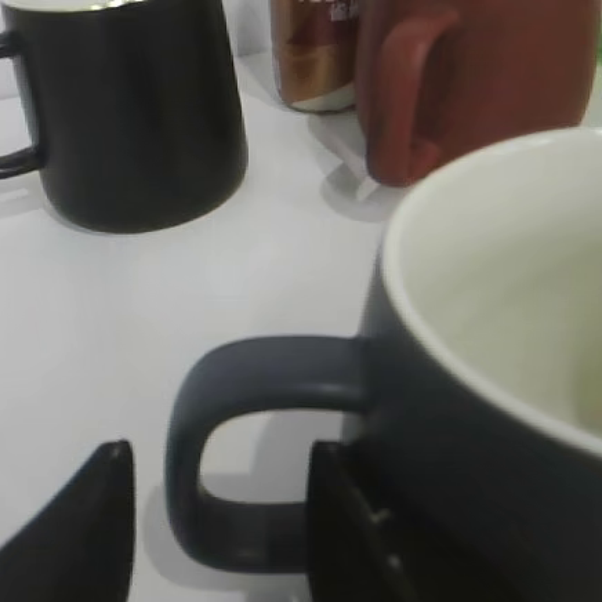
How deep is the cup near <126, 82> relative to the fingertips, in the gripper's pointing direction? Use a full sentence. In the pointing direction, the distance still to close between the jaws and the cup near <126, 82> is 14.8 cm.
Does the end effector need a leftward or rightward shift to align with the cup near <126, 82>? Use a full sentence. Measured against the claw, the cup near <126, 82> lies left.
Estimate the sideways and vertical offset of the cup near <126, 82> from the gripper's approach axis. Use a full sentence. To center the cup near <126, 82> on the tool axis, the gripper moves 3.1 cm left and 6.4 cm up.
